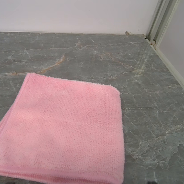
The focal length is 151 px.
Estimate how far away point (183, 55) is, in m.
0.343
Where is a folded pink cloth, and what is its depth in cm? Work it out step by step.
Location: (60, 133)
Edge pixels: (1, 119), (124, 145)
Size in pixels = sqrt((124 - 1)^2 + (145 - 119)^2) = 126 px
Real size: about 16.4 cm
Depth = focal length * real size / size in pixels = 151 * 16.4 / 126 = 19.7 cm
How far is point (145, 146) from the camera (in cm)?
19.7
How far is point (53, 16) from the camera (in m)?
0.382
